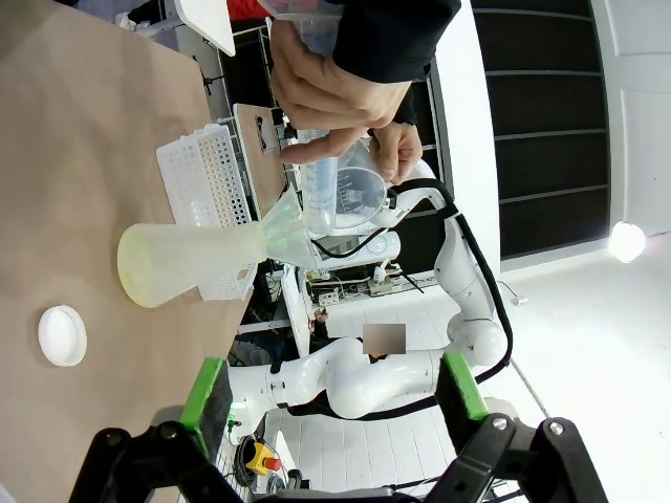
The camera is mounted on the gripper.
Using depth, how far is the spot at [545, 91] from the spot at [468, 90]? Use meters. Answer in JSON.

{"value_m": 1.30}

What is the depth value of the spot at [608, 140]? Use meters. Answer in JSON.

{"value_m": 4.46}

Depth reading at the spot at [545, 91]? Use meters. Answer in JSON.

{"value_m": 4.14}

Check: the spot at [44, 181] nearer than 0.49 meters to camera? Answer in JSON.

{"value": true}

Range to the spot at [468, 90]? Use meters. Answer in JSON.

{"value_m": 3.92}

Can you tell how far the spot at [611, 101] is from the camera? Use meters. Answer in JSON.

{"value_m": 4.14}

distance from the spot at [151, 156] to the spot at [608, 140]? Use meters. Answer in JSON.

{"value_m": 6.14}

